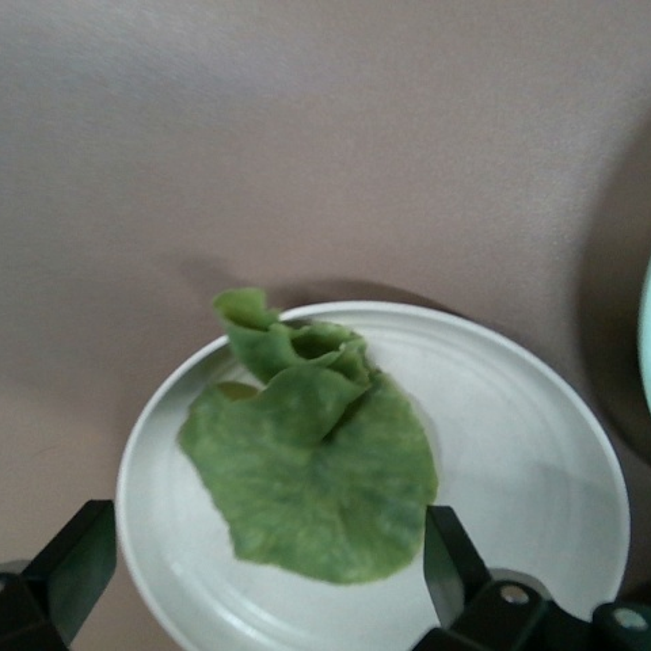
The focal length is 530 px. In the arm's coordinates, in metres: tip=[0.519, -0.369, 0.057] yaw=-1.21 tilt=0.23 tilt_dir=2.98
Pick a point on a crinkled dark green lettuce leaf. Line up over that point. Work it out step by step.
Crinkled dark green lettuce leaf: pixel (311, 471)
Going straight down, the gripper lands at: (291, 455)
Offset right in the image ~ 0.008 m
Offset up in the image ~ -0.008 m
Image right, in the arm's axes = (cos(yaw), sin(yaw)) = (cos(-1.21), sin(-1.21)) = (0.353, -0.936)
Image up, in the arm's axes = (-sin(yaw), cos(yaw)) = (0.936, 0.353)
Move = offset right * image right + offset up * image up = 0.008 * (0.353, -0.936) + (-0.008) * (0.936, 0.353) = (-0.005, -0.010) m
Goal = tip + move = (0.519, -0.369) + (-0.005, -0.010) = (0.514, -0.379) m
Length of the move = sqrt((-0.005)**2 + (-0.010)**2) = 0.011 m
Lined up before the move (within 0.02 m)? 0.011 < 0.02, so yes
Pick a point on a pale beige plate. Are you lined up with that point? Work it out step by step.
Pale beige plate: pixel (517, 448)
Going straight down, the gripper lands at: (291, 455)
Offset right in the image ~ 0.088 m
Offset up in the image ~ 0.002 m
Image right, in the arm's axes = (cos(yaw), sin(yaw)) = (cos(-1.21), sin(-1.21)) = (0.353, -0.936)
Image up, in the arm's axes = (-sin(yaw), cos(yaw)) = (0.936, 0.353)
Move = offset right * image right + offset up * image up = 0.088 * (0.353, -0.936) + 0.002 * (0.936, 0.353) = (0.033, -0.082) m
Goal = tip + move = (0.519, -0.369) + (0.033, -0.082) = (0.552, -0.451) m
Length of the move = sqrt(0.033**2 + (-0.082)**2) = 0.088 m
Lined up (within 0.02 m)? 0.088 >= 0.02, so no
